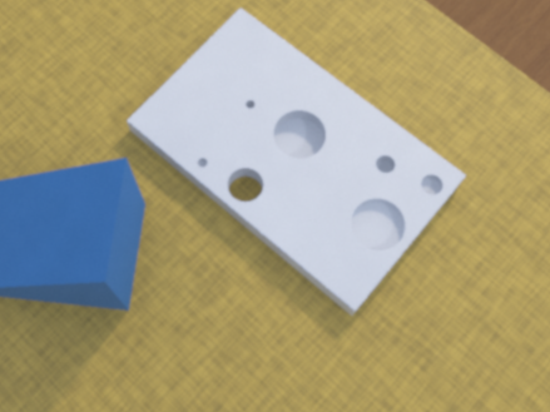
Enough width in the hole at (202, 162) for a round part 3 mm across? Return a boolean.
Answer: true
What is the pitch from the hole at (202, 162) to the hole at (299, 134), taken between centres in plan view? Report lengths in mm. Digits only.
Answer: 65
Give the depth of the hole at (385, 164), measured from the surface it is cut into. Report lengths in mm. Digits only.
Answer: 9
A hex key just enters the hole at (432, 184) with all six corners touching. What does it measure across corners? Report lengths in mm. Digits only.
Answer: 14
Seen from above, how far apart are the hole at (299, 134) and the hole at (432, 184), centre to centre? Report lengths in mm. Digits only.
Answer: 89
